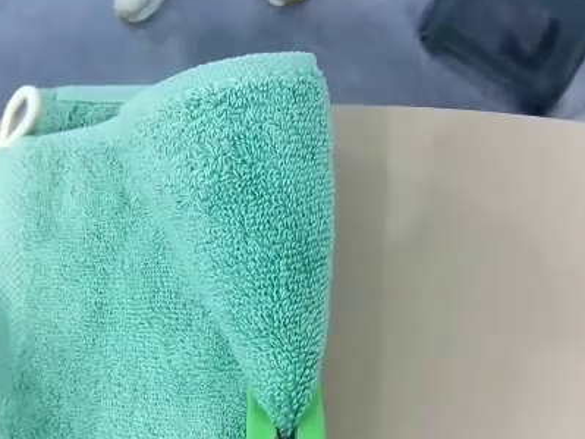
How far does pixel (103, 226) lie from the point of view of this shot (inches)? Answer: 6.4 inches
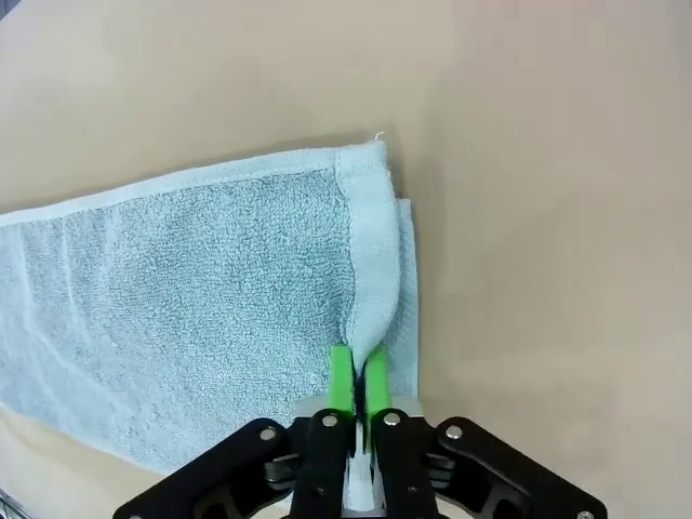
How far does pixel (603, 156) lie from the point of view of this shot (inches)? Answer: 4.6 inches
